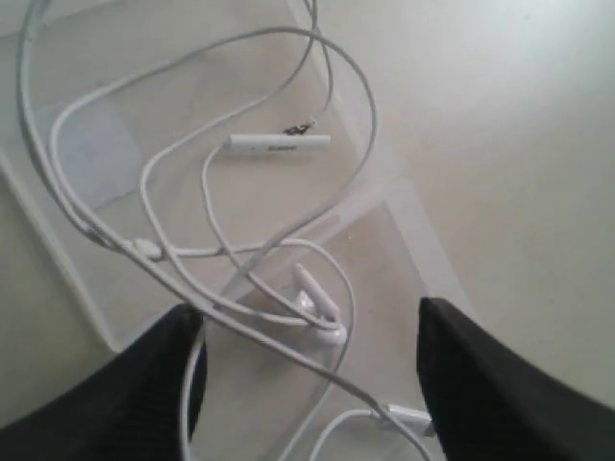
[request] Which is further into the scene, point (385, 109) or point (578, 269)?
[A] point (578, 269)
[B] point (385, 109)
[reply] A
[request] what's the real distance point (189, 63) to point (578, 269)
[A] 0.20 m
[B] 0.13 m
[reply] A
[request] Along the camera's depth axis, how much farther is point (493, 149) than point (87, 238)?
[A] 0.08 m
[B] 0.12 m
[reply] A
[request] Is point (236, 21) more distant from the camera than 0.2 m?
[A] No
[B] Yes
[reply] A
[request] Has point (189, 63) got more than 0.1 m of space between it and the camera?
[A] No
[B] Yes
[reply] B
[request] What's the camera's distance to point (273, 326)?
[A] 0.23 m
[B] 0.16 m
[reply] B
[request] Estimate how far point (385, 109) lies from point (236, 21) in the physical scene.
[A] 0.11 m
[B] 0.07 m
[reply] B
